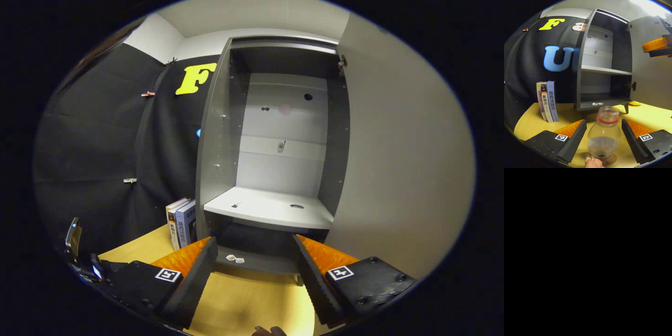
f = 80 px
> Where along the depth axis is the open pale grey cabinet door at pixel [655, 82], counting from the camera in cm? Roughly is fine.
About 27 cm.
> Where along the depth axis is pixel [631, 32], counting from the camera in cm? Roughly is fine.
About 38 cm.
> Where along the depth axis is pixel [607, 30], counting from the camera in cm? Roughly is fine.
About 62 cm.
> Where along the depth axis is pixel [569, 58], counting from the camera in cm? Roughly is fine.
About 70 cm.
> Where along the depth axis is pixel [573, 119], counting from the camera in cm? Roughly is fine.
About 42 cm.
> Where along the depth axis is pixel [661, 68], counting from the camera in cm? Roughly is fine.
About 23 cm.
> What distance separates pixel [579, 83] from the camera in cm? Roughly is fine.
About 33 cm.
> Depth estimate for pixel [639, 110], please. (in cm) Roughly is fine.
About 50 cm.
